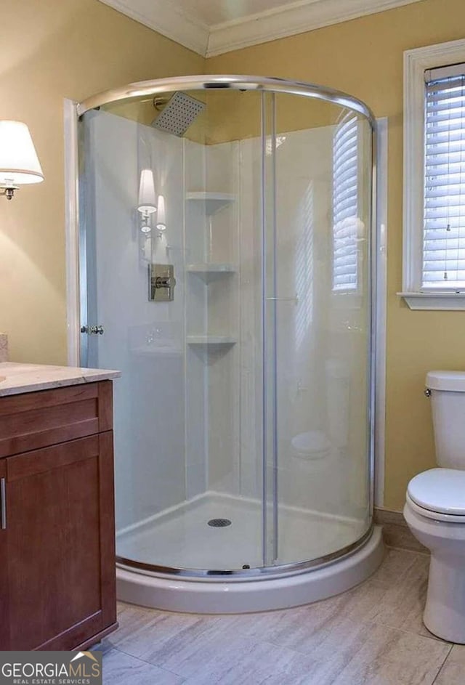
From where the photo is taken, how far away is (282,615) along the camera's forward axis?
6.88 ft

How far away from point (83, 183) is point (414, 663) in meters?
2.01

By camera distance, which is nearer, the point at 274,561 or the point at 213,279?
the point at 274,561

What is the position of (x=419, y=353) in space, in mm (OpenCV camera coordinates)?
(800, 47, 2598)

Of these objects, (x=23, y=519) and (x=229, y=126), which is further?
(x=229, y=126)

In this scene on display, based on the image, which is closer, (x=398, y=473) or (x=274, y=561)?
(x=274, y=561)

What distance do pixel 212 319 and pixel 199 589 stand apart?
1.14 metres

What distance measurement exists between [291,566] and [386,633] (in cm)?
38

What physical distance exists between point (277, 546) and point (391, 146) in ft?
5.66

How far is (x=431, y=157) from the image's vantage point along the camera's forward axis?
2529 millimetres

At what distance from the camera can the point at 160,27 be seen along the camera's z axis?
2.79 metres

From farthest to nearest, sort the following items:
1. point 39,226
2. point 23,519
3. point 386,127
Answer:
point 386,127 > point 39,226 > point 23,519

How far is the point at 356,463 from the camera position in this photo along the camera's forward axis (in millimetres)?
2584

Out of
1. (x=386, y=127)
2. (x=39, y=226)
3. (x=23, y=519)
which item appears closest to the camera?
(x=23, y=519)

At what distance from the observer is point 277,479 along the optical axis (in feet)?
8.21

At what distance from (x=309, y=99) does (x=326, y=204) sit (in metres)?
0.40

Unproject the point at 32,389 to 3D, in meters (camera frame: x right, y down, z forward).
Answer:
(-0.52, 0.12, 1.58)

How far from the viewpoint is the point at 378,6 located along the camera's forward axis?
8.57 feet

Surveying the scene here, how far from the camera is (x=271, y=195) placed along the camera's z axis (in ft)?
8.05

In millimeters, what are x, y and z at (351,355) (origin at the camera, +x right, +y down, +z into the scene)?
(498, 55, 2545)

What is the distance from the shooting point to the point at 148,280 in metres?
2.57

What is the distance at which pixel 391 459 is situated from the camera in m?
2.70

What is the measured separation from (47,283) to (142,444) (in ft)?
2.58
